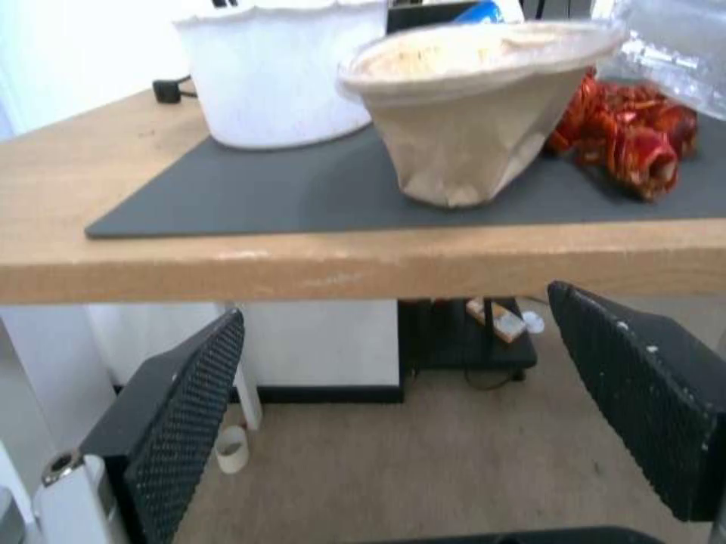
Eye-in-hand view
Operator: distance camera the spot at (x=594, y=51)
Robot: About 17.0 cm
Operator: Is it the spot at (x=490, y=195) or the spot at (x=630, y=416) that's farther from the camera?
Robot: The spot at (x=490, y=195)
Operator: Is the spot at (x=452, y=445) further away from the camera than the spot at (x=90, y=36)? Write 1 for yes and 0 for no.
Robot: 1
Operator: Which one is more distant from the lens: the spot at (x=343, y=114) or the spot at (x=556, y=423)?
Robot: The spot at (x=556, y=423)
